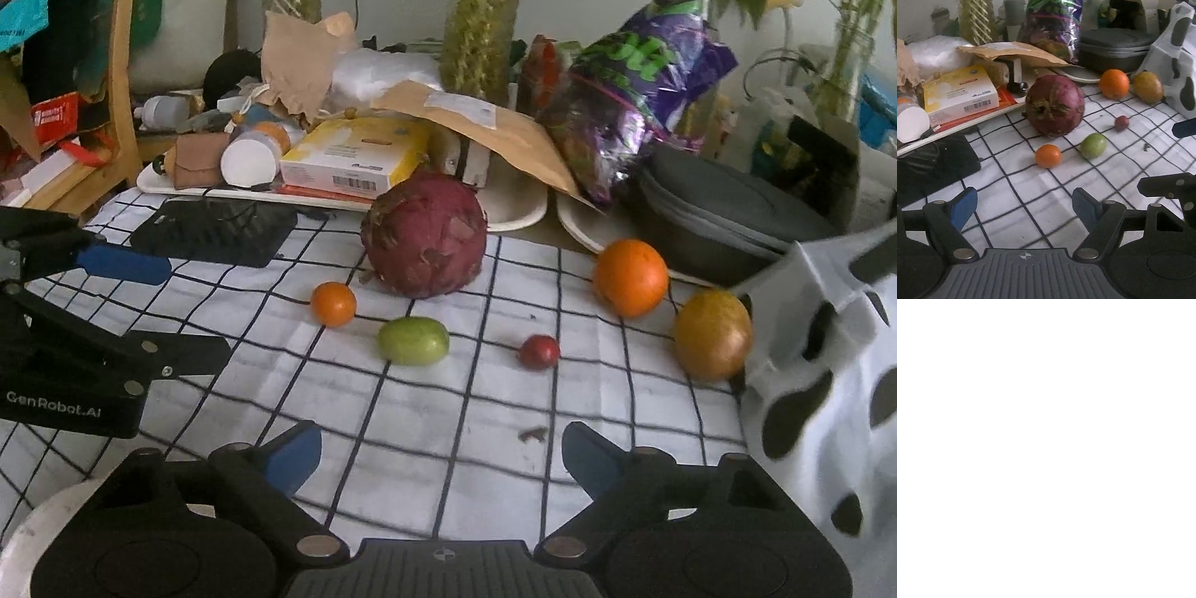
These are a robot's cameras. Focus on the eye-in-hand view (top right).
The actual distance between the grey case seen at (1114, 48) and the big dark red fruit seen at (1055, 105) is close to 0.206 meters.
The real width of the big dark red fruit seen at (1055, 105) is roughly 0.072 meters.
